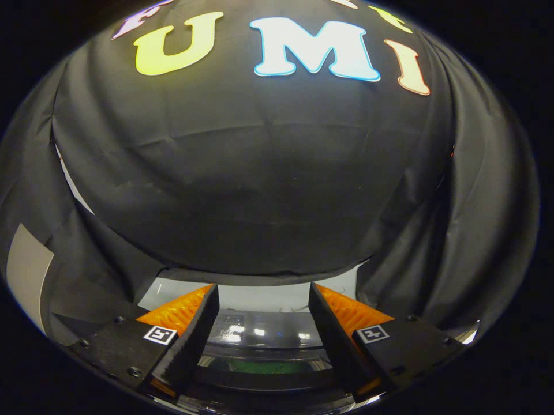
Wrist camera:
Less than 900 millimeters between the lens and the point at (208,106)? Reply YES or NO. YES
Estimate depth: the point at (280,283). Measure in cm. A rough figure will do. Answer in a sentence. The estimated depth of the point at (280,283) from the camera is 96 centimeters.
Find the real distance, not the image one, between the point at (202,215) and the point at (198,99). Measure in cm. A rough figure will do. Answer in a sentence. A straight line from the point at (202,215) to the point at (198,99) would be 48 centimeters long.
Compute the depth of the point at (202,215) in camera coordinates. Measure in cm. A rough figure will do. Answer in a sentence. The distance from the camera to the point at (202,215) is 68 centimeters.
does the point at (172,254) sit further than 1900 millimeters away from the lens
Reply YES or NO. NO
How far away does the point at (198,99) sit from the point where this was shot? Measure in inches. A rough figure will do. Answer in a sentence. From the lens, the point at (198,99) is about 16 inches away.
